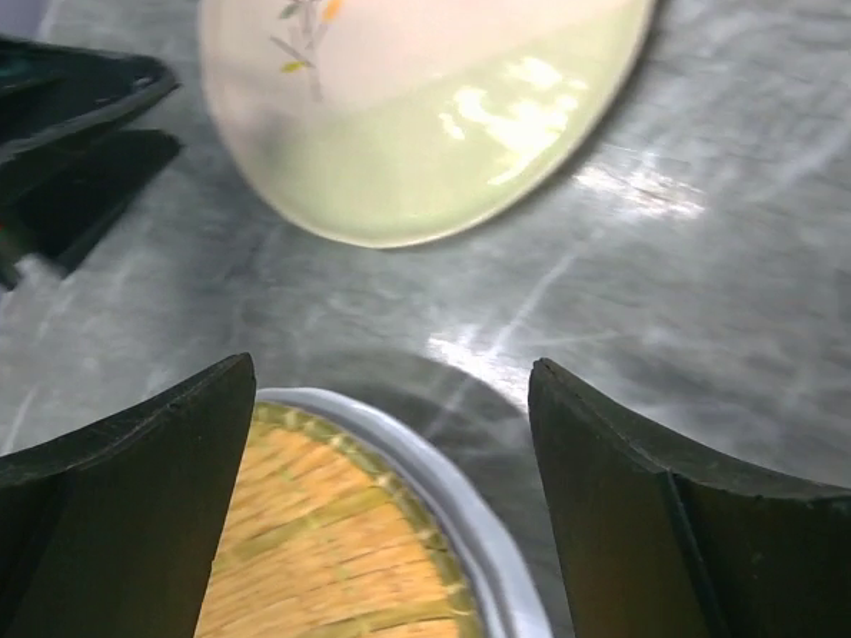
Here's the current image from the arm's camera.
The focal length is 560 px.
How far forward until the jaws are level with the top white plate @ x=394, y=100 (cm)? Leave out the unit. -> 13.6
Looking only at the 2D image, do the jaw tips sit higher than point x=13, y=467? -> yes
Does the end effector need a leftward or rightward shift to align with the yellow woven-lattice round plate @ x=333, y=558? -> left
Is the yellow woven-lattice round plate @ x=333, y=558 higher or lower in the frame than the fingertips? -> lower
